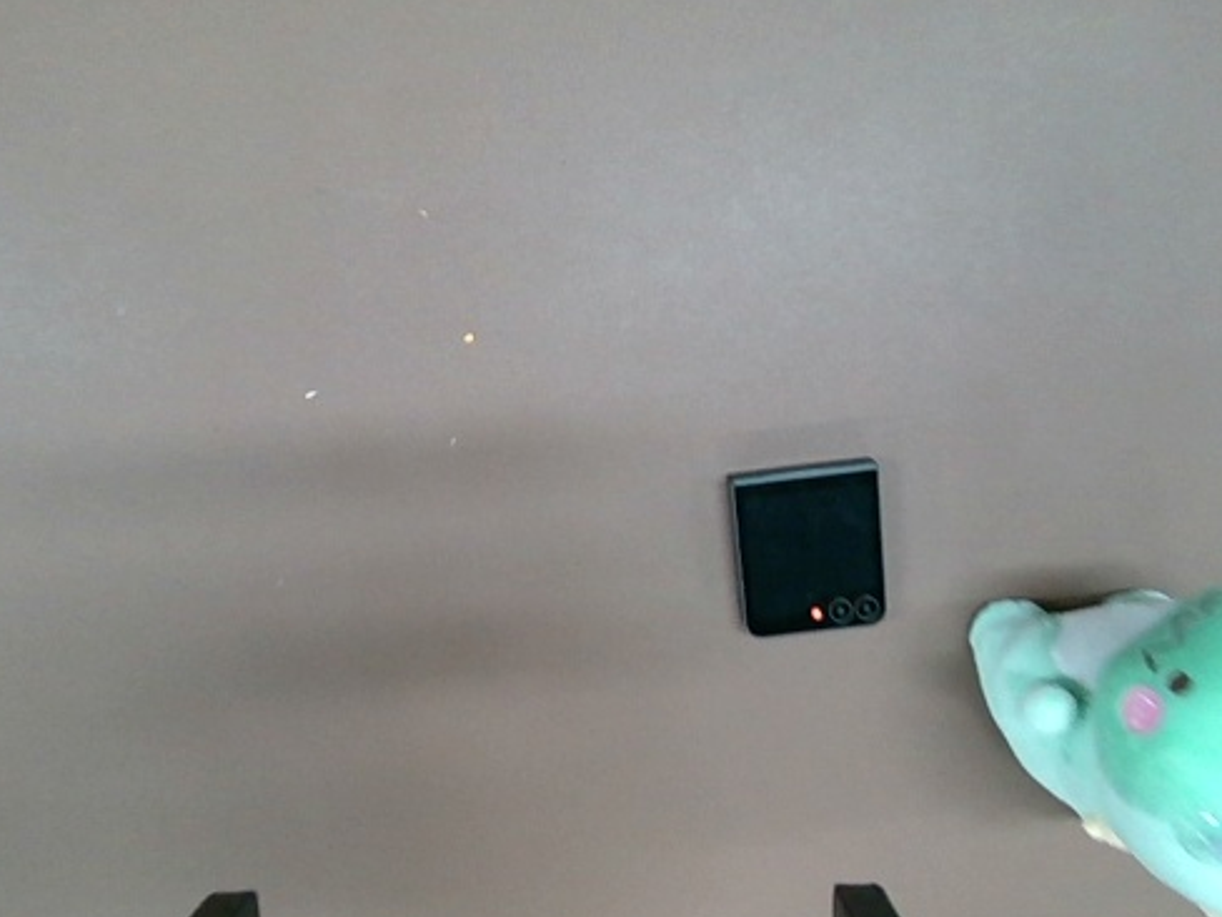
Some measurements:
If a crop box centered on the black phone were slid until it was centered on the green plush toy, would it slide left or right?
right
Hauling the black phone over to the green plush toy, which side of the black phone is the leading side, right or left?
right
